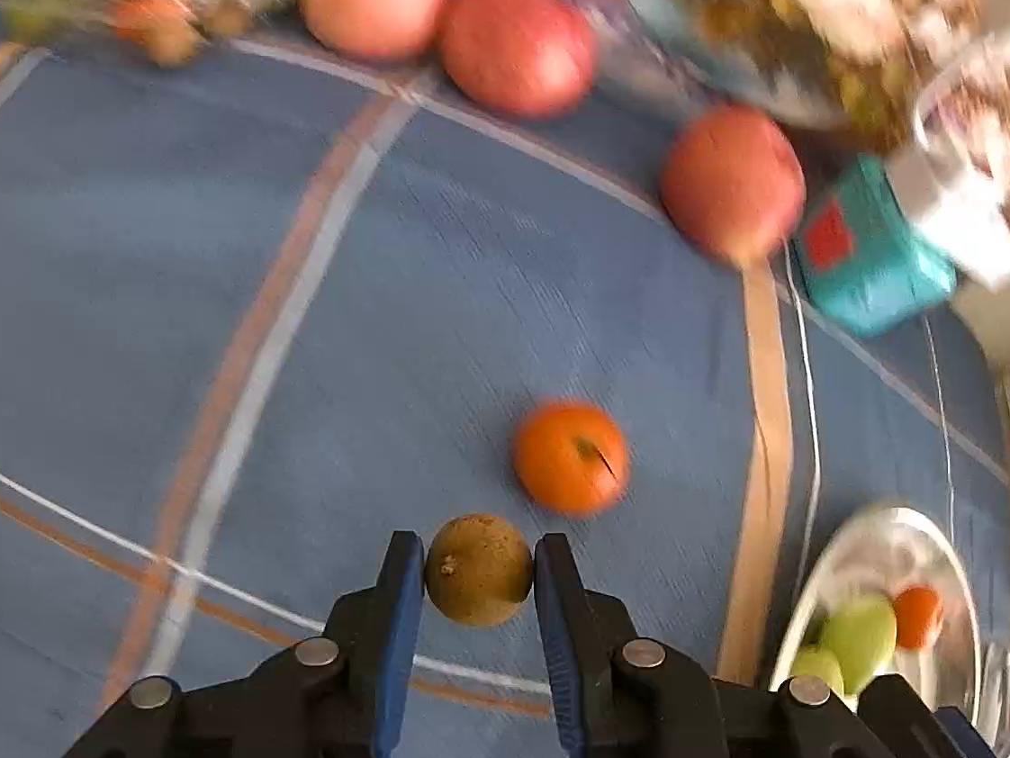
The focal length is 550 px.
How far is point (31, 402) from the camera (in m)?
0.139
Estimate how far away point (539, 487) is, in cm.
17.1
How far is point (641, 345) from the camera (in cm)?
22.1
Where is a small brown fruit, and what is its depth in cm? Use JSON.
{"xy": [480, 562], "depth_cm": 11.8}
